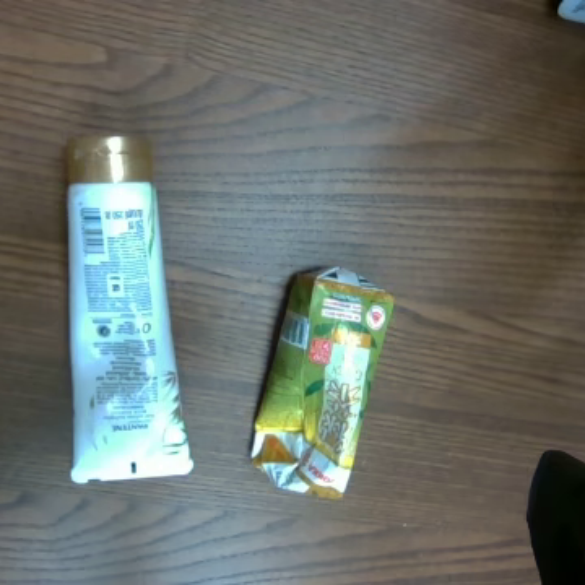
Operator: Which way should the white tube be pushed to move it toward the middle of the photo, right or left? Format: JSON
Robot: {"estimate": "right"}
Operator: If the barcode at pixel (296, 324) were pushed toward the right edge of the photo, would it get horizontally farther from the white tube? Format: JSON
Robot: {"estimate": "yes"}
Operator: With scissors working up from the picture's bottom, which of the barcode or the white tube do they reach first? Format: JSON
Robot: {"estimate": "the white tube"}
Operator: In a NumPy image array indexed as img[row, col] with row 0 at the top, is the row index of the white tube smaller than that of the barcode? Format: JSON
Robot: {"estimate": "no"}
